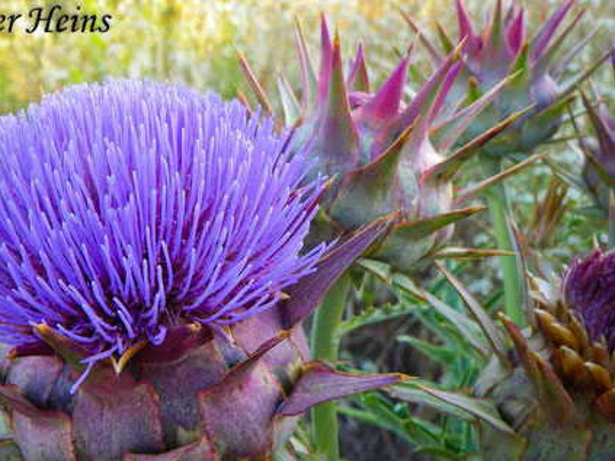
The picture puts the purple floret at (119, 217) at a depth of 199 millimetres.
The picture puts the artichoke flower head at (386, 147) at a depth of 228 millimetres.
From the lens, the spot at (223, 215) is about 200 millimetres away.
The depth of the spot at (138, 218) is 201 millimetres.
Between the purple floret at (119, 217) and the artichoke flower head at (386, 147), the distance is 60 millimetres.
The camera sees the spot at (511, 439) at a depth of 218 millimetres.
